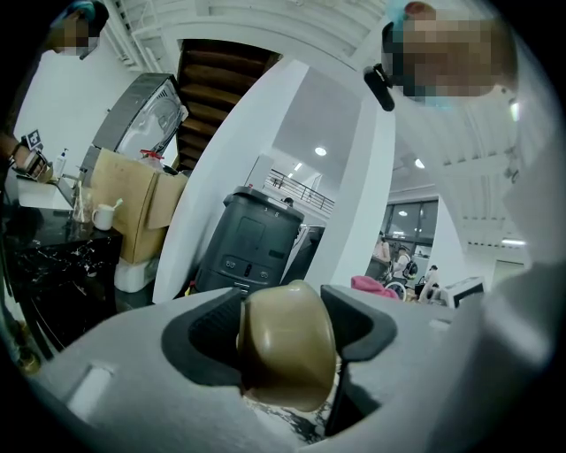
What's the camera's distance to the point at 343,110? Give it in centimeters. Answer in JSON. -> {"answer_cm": 324.4}
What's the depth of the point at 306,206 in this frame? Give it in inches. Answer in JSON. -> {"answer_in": 229.4}
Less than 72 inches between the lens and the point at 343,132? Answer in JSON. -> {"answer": false}
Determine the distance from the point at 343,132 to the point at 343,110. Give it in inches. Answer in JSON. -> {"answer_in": 34.4}
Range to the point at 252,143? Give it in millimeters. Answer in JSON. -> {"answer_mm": 1249}
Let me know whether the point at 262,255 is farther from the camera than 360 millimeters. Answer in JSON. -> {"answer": true}
